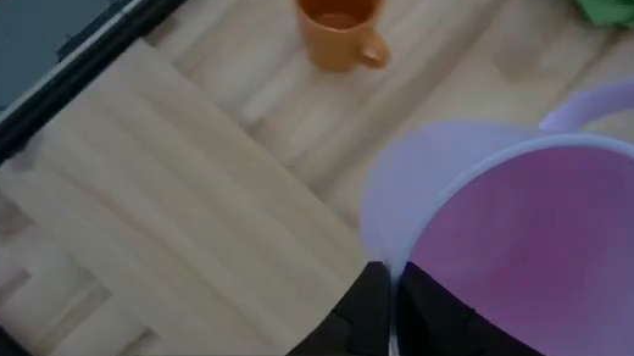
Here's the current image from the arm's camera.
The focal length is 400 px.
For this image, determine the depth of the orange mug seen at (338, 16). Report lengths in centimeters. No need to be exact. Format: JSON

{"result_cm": 42}

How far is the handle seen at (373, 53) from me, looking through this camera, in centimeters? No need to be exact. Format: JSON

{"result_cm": 37}

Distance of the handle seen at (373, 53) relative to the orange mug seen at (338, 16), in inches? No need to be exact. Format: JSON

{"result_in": 3}

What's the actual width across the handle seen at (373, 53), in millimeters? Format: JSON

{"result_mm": 30}

